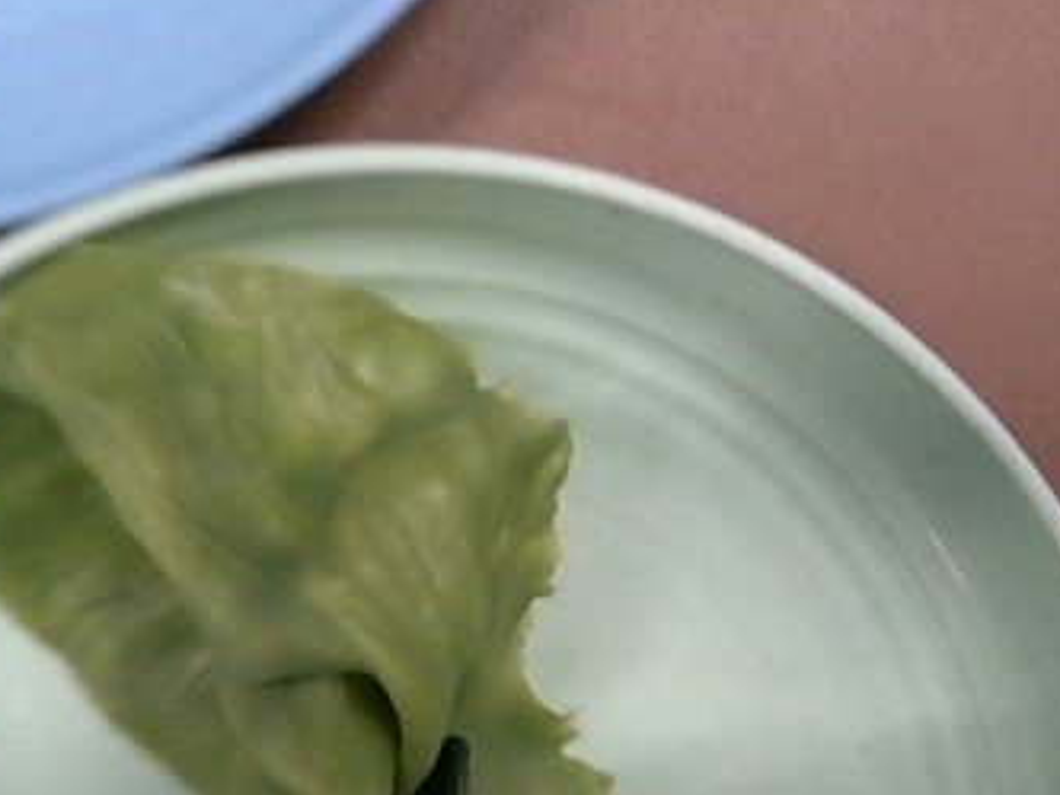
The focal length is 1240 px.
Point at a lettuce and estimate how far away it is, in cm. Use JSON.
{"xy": [250, 493], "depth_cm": 14.6}
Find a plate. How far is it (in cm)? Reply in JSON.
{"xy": [831, 636], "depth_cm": 17.9}
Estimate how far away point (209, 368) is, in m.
0.147
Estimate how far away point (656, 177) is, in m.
0.179
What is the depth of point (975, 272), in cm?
18.2
